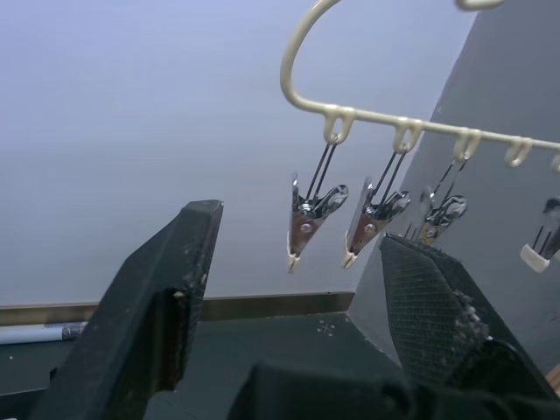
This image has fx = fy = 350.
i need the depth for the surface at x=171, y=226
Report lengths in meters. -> 0.078 meters
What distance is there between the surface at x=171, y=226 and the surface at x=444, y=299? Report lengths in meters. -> 0.061 meters
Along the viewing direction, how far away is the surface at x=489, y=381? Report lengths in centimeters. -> 6.3 centimeters
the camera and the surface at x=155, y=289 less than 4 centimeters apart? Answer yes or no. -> no
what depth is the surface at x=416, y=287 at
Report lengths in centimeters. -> 8.4 centimeters
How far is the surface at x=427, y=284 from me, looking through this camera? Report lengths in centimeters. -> 7.9 centimeters
